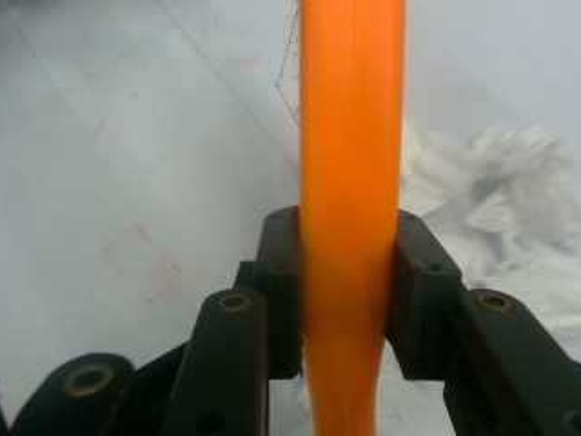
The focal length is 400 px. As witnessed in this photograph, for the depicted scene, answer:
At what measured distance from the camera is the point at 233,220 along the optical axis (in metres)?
0.224

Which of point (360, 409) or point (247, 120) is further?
point (247, 120)

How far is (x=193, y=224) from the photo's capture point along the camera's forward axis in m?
0.226

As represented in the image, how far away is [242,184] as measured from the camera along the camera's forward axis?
0.754ft

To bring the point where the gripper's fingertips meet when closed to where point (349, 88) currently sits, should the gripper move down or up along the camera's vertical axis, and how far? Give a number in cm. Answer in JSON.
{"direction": "up", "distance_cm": 3.3}

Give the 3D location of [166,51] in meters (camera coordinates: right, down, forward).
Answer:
(-0.083, -0.112, 0.267)

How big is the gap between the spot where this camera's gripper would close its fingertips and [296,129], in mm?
138

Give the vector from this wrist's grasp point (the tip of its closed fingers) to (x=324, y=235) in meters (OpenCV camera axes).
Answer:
(-0.005, -0.003, -0.026)

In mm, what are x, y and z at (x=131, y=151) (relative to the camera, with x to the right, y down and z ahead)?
(-97, -41, 246)

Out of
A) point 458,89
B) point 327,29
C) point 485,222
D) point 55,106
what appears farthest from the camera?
point 55,106

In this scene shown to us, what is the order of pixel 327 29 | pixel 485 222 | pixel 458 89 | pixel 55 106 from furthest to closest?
pixel 55 106 → pixel 458 89 → pixel 485 222 → pixel 327 29

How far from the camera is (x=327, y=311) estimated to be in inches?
3.54

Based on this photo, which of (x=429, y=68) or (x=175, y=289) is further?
(x=429, y=68)

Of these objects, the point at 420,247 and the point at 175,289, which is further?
the point at 175,289

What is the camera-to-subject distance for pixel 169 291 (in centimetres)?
21.6

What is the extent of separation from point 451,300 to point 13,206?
10.35 inches

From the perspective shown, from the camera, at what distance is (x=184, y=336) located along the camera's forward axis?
20.7 centimetres

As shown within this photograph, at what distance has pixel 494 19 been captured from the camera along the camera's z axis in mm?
244

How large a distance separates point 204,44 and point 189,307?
172mm

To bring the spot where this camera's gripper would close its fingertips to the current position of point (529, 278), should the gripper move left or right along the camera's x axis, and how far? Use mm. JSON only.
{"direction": "right", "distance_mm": 108}

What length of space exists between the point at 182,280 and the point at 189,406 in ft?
0.571

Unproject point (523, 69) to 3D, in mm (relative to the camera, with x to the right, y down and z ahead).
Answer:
(140, -89, 230)

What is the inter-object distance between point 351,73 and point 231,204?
156 millimetres

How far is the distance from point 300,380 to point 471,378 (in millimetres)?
139

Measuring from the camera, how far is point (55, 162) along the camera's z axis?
0.821 feet

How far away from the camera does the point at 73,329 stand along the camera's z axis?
0.216m

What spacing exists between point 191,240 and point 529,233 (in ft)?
0.594
